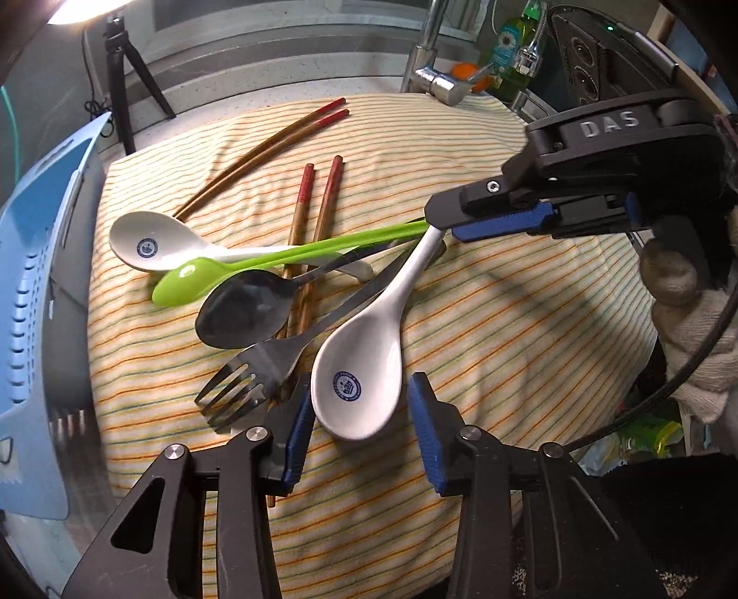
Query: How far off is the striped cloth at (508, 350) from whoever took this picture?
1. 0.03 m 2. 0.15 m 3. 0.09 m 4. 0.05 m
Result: 2
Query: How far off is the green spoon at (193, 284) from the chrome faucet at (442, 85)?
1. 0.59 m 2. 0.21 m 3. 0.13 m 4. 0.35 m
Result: 4
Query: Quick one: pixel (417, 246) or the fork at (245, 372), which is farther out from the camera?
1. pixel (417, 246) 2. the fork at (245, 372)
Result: 1
